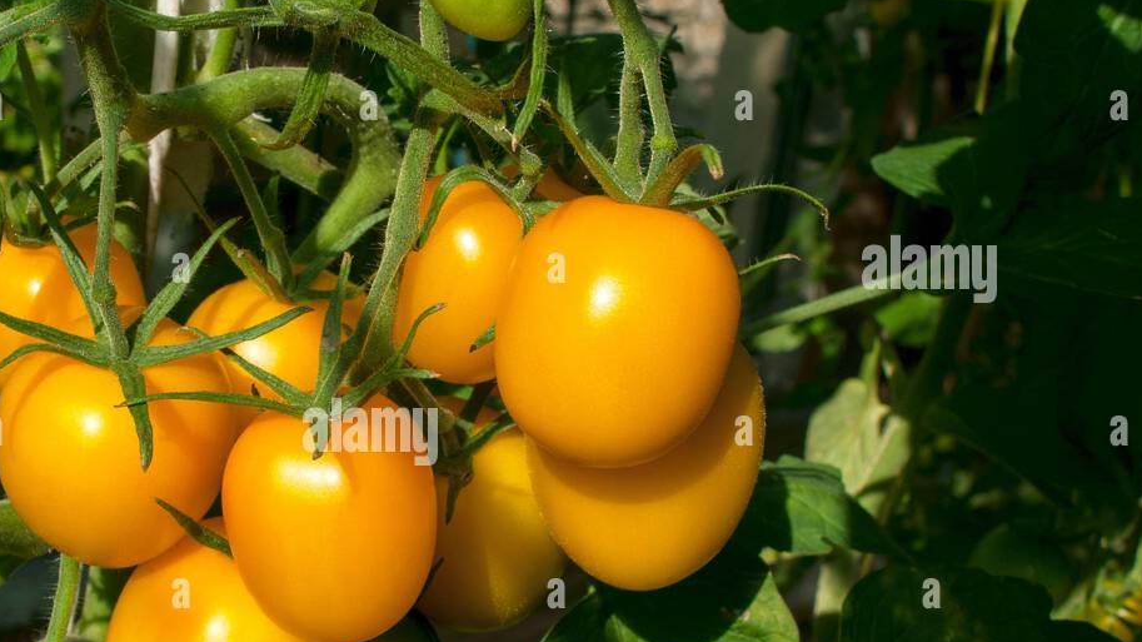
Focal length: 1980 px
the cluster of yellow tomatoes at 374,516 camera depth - 14.9 in
